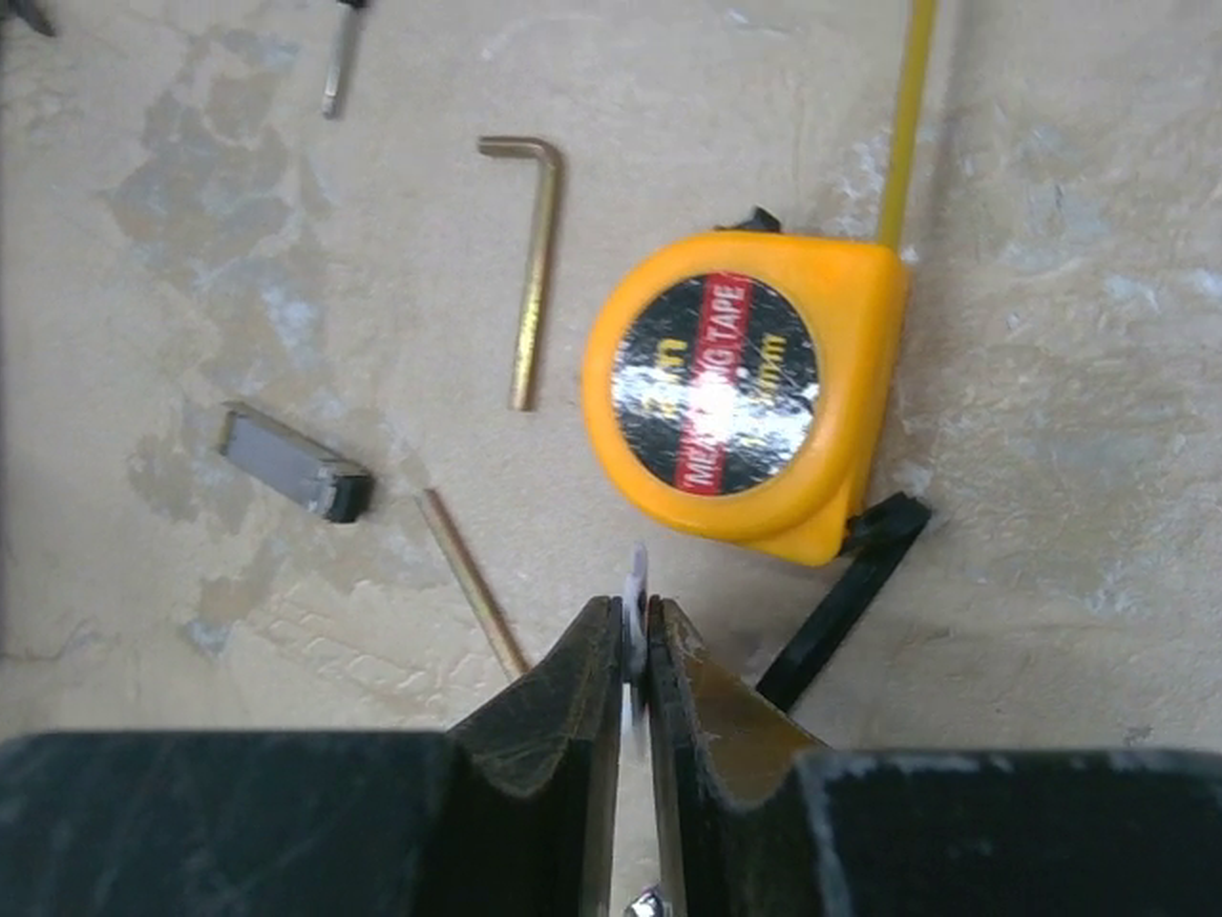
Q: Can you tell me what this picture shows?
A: A gripper hovers over a worn, pale surface with a yellow-orange measuring tape, an L-shaped brass-coloured rod, another thin rod and a small grey metal block.
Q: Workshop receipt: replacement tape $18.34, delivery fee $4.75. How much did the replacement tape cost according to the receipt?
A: The replacement tape cost $18.34.
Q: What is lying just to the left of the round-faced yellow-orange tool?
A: An L-shaped brass-coloured rod
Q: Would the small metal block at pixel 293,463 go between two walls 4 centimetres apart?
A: Yes.
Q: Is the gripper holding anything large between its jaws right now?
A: No, its jaws look closed together
